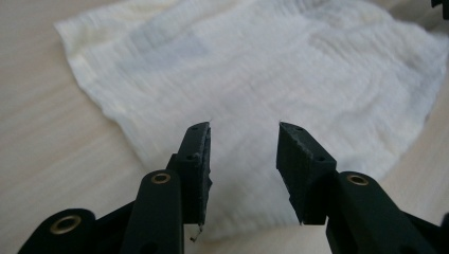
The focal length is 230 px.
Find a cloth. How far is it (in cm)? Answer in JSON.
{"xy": [312, 64], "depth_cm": 20.2}
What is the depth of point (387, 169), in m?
0.156
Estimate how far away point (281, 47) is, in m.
0.210
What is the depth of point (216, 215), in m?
0.136
